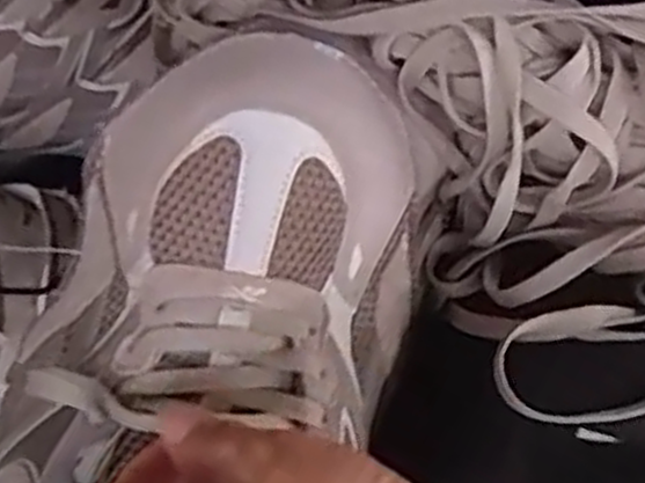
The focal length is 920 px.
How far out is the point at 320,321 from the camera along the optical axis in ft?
1.063

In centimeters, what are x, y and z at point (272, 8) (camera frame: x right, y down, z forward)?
(-1.8, -8.5, 34.7)

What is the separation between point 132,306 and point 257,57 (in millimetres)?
95

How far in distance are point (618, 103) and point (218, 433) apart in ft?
0.548

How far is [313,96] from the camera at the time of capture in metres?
0.307

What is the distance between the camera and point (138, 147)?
32.4cm

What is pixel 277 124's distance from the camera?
30.3 cm

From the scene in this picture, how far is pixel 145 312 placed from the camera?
0.315 m

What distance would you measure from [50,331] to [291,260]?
3.99 inches

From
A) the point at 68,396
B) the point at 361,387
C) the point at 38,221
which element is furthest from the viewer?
the point at 38,221

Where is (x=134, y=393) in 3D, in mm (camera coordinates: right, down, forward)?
(-62, 51, 309)

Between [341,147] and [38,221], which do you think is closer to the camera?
[341,147]

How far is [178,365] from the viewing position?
31.3cm

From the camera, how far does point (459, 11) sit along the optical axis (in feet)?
0.963

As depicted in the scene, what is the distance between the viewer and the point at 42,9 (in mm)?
740

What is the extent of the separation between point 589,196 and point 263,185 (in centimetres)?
11.3

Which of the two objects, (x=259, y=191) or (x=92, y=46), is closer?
(x=259, y=191)

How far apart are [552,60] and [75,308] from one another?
19.1 centimetres

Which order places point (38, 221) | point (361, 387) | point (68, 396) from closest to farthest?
point (68, 396) → point (361, 387) → point (38, 221)

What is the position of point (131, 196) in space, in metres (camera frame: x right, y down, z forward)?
(-0.064, -0.015, 0.321)

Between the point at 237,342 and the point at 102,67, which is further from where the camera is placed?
the point at 102,67

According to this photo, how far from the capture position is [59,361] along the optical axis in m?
0.340

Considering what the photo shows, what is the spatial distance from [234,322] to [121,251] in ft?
0.155
